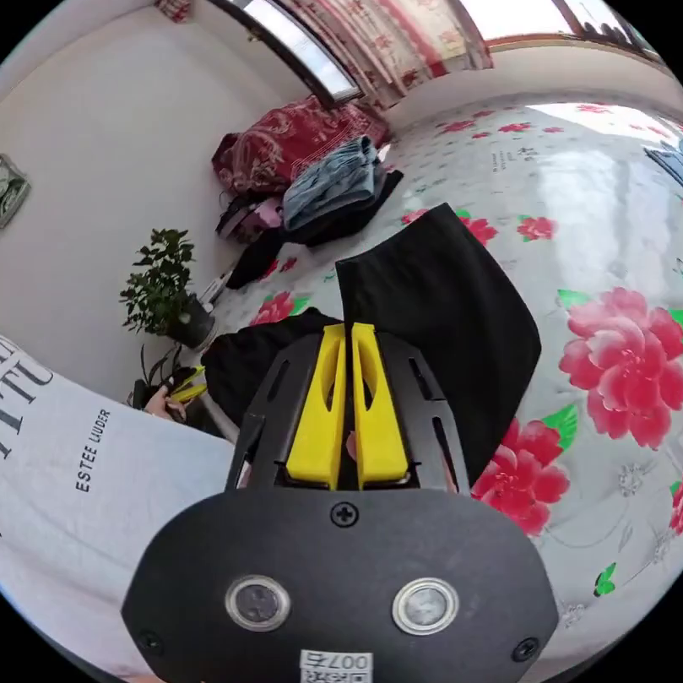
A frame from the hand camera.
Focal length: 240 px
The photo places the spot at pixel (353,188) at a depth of 0.53 m.
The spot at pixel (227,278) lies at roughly 1.19 m from the camera.
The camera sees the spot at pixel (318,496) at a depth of 0.05 m.
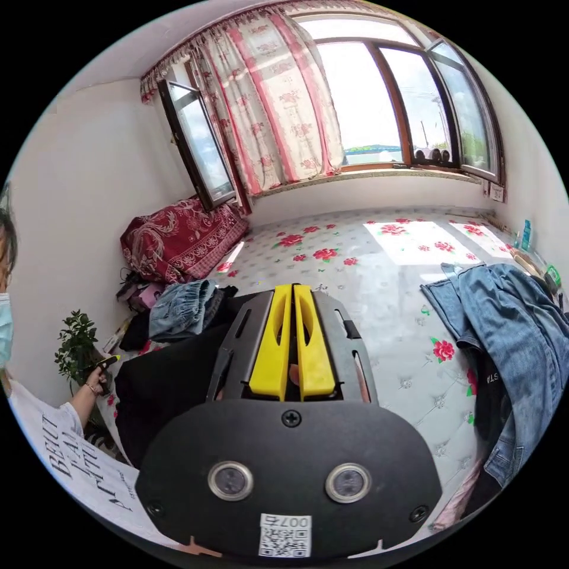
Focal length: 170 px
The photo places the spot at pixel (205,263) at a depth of 1.20 m.
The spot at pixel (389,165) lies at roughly 1.04 m from the camera.
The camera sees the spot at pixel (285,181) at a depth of 1.36 m.
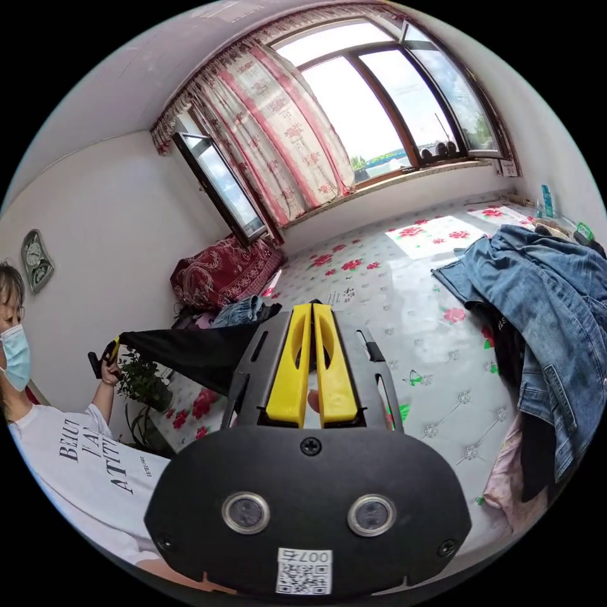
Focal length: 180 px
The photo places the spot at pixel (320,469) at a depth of 0.04 m.
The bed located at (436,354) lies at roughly 0.43 m from the camera.
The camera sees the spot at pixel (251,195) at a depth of 1.48 m.
